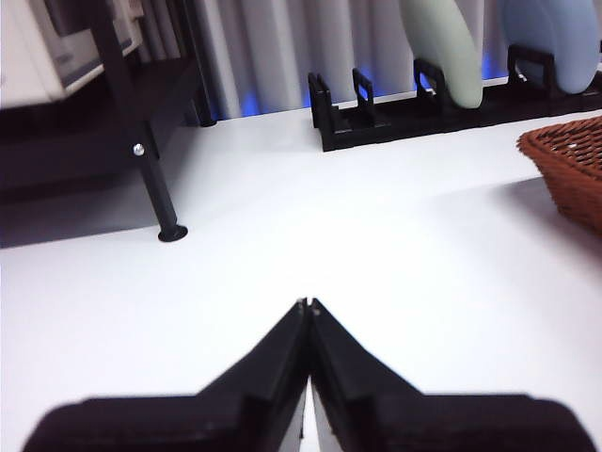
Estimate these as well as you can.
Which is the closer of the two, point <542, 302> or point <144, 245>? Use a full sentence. Between point <542, 302> and point <144, 245>, the one closer to the camera is point <542, 302>.
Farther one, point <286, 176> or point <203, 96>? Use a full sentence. Of point <286, 176> and point <203, 96>, the more distant from the viewpoint is point <203, 96>.
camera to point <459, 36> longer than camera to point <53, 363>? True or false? True.
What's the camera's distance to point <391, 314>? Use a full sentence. The z-distance from the camera to point <391, 314> is 296 mm.
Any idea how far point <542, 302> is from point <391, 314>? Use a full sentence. As the crow flies, point <542, 302> to point <391, 314> is 100 mm.
